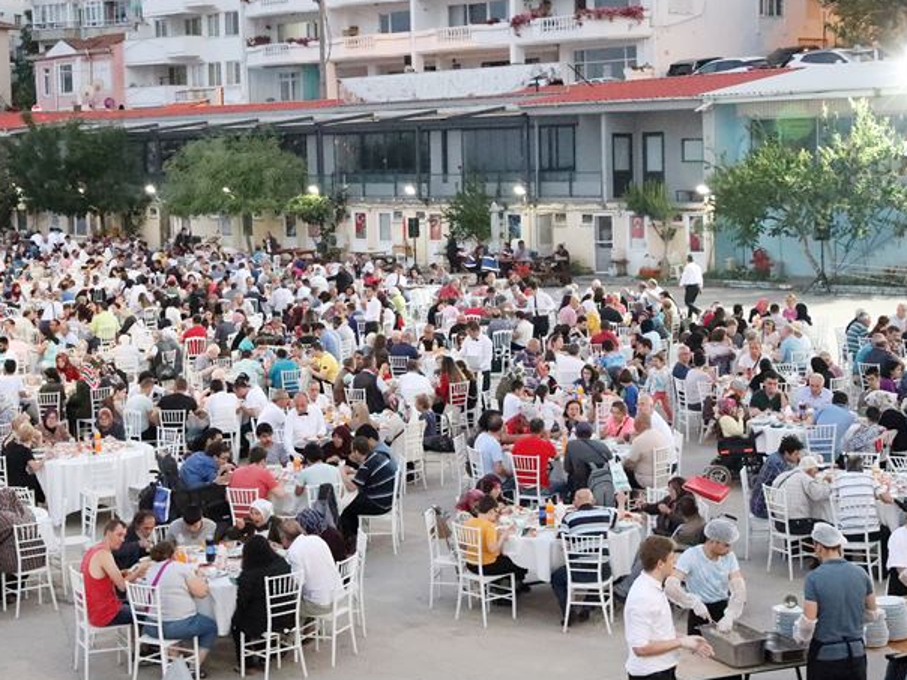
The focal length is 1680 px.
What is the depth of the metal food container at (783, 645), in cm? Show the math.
Endpoints: (764, 647), (806, 647)
Physical size ~ 25.8 cm
Size in the image = 806 - 764 = 42 px
Depth = focal length * physical size / size in the image = 1680 * 25.8 / 42 = 1032.0 cm
